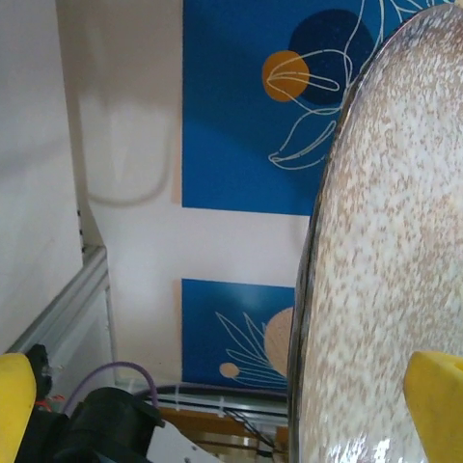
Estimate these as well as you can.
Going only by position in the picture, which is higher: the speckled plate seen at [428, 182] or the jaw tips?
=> The speckled plate seen at [428, 182] is higher in the picture.
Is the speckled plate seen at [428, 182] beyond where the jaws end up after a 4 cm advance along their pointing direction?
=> yep
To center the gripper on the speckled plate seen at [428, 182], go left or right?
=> Hmm, right.
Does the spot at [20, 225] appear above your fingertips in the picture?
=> Yep.
